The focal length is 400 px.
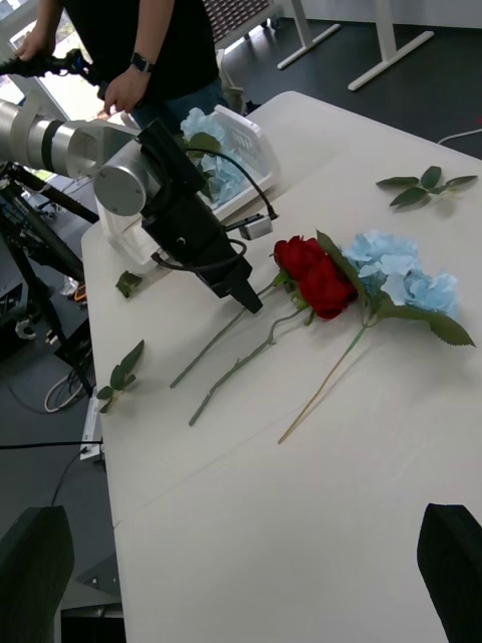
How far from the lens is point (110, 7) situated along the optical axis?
112.4 centimetres

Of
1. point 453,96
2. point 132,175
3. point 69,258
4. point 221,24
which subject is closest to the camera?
point 132,175

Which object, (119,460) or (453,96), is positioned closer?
(119,460)

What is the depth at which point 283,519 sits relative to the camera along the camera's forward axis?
1.367 feet

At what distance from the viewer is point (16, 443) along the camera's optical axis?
1894mm

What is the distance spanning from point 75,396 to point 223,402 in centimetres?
157.4

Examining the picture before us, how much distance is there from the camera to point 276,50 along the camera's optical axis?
331.0 cm

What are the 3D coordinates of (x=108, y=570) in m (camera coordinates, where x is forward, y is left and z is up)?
(1.065, 0.347, -0.674)

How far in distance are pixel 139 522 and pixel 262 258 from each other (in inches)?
17.65

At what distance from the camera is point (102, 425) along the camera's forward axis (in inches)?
24.62

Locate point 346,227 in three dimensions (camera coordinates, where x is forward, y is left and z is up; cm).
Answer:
(64.2, -18.1, 15.6)

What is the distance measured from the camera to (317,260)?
0.532 meters

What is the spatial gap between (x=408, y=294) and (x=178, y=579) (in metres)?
0.397

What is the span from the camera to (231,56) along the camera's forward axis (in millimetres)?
3747

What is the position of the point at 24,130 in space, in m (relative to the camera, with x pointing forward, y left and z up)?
(0.481, 0.260, 0.237)

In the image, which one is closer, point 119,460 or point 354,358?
point 354,358

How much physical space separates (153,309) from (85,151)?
31.3 centimetres

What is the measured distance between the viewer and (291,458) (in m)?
0.453

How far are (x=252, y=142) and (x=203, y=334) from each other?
411 millimetres

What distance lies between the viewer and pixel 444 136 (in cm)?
176.8

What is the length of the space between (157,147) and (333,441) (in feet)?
1.333

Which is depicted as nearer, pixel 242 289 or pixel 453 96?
pixel 242 289

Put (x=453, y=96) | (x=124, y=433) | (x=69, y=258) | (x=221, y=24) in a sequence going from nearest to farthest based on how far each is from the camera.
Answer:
(x=124, y=433) → (x=69, y=258) → (x=453, y=96) → (x=221, y=24)
